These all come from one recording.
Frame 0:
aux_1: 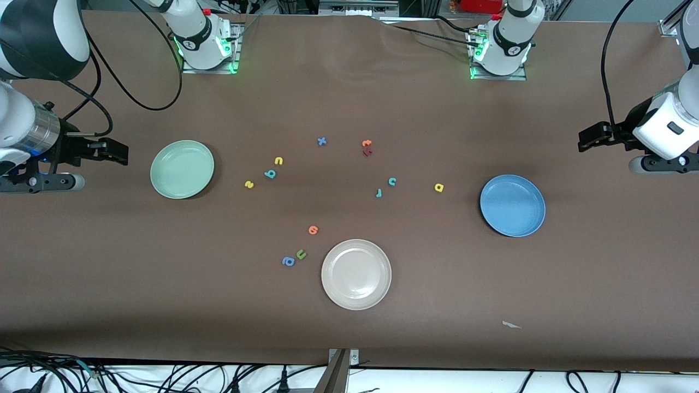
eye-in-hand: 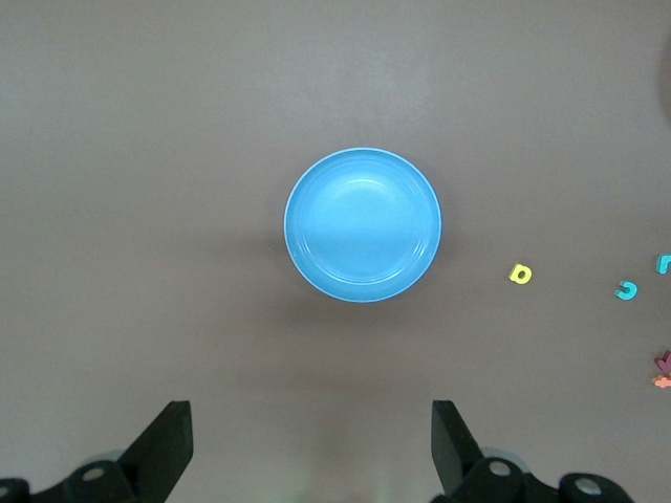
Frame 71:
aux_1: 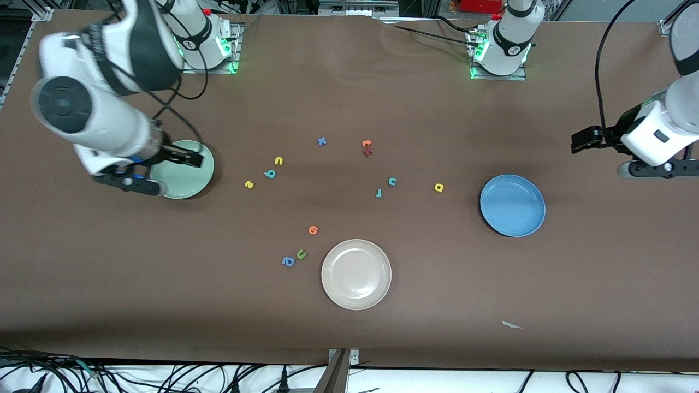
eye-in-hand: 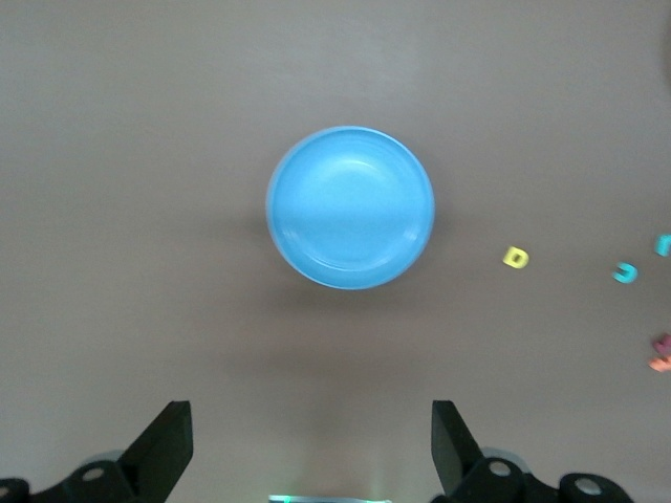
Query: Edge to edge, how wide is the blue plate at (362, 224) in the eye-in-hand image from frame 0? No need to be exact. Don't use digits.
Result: Twenty centimetres
